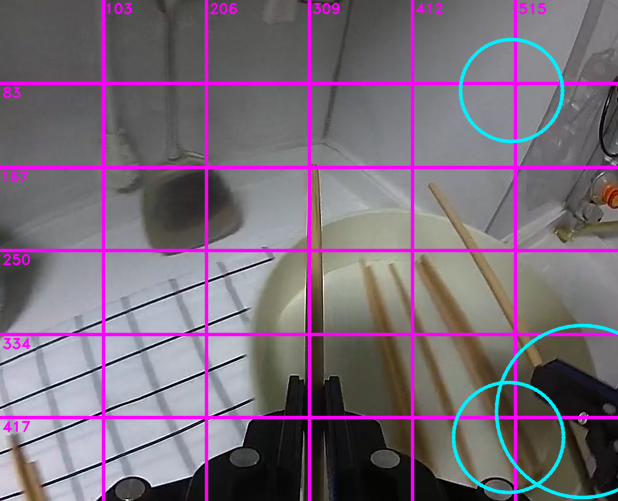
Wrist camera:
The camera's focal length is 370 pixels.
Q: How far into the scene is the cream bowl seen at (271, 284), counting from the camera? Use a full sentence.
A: Seen from the camera, the cream bowl seen at (271, 284) lies at a depth of 25.8 centimeters.
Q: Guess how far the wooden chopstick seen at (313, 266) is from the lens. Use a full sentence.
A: The wooden chopstick seen at (313, 266) appears at a camera distance of 15.2 centimeters.
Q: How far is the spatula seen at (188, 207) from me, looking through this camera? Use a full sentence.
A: The spatula seen at (188, 207) lies at roughly 33.2 centimeters from the camera.
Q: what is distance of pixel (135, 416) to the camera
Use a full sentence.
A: Pixel (135, 416) has a depth from the camera of 23.5 centimeters.
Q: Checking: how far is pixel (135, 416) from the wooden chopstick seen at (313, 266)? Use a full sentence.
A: Taking depth into account, pixel (135, 416) and the wooden chopstick seen at (313, 266) are 19.7 centimeters apart.
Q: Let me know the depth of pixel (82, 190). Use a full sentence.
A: The depth of pixel (82, 190) is 33.6 centimeters.
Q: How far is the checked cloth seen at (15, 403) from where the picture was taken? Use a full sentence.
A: In camera coordinates, the checked cloth seen at (15, 403) has a depth of 21.2 centimeters.
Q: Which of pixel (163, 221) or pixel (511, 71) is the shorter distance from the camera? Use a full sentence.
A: Checking pixel (163, 221) against pixel (511, 71), the one with less depth is pixel (511, 71).
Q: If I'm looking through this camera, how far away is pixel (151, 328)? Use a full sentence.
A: Seen from the camera, pixel (151, 328) lies at a depth of 28.4 centimeters.
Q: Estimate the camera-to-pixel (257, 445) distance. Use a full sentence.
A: Pixel (257, 445) sits 7.8 centimeters from the camera.
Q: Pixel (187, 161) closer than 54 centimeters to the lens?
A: yes
